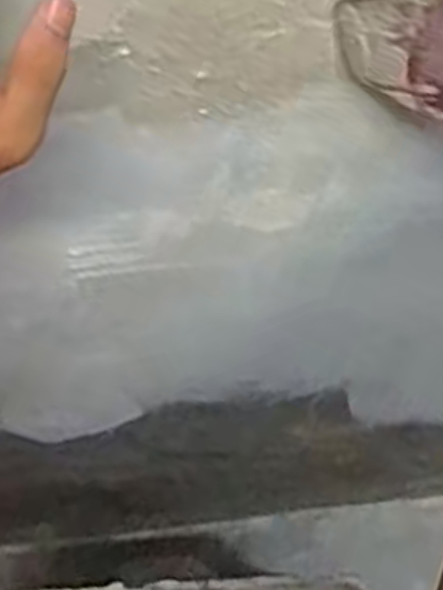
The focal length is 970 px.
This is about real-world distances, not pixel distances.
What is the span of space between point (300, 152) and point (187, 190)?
7.1 cm

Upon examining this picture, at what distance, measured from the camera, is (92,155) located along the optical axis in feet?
1.698

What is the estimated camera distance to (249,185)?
55.4cm

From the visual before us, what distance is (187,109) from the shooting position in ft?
1.564

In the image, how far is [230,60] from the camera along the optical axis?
445 mm

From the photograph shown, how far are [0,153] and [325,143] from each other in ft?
0.679

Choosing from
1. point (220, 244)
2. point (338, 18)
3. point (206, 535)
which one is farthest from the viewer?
point (206, 535)

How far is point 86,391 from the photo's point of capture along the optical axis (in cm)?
83.8

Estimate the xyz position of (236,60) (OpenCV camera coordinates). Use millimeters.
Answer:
(7, -110, 445)

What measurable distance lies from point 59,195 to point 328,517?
86.2 centimetres

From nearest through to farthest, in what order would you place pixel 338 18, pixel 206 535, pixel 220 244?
pixel 338 18, pixel 220 244, pixel 206 535

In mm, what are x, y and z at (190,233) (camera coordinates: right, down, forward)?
(-19, -38, 599)

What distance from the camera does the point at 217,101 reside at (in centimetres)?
47.2

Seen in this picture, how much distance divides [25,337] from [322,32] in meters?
0.379

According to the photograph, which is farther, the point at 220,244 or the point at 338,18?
the point at 220,244

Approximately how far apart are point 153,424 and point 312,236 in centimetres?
36.1

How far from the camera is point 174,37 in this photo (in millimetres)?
426

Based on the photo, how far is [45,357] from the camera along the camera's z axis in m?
0.768

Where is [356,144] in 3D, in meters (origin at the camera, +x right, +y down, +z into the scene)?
(0.073, -0.082, 0.518)

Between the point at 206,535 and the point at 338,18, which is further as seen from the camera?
the point at 206,535

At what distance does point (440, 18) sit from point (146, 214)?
24.4 centimetres

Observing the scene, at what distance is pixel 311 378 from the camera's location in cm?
88.1

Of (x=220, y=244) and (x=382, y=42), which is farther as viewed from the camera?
(x=220, y=244)
